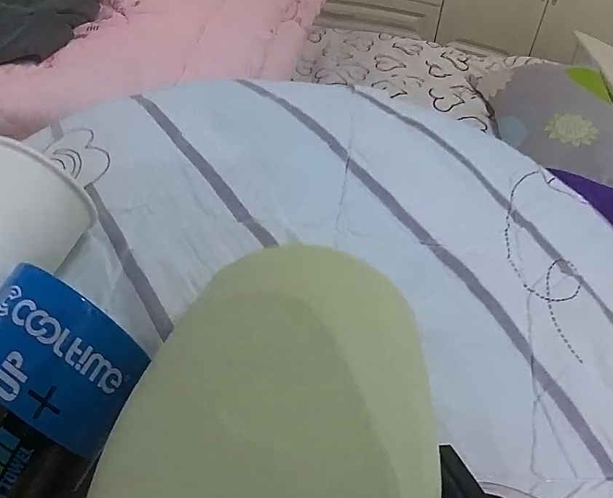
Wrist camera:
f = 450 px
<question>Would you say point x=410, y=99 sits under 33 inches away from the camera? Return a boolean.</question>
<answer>False</answer>
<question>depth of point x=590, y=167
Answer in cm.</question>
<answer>73.6 centimeters</answer>
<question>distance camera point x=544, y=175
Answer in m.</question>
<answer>0.258 meters</answer>
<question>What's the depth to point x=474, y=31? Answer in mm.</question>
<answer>1574 millimeters</answer>
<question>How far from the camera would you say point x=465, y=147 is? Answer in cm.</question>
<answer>26.4 centimeters</answer>
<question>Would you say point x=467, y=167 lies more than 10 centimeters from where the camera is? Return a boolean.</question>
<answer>True</answer>
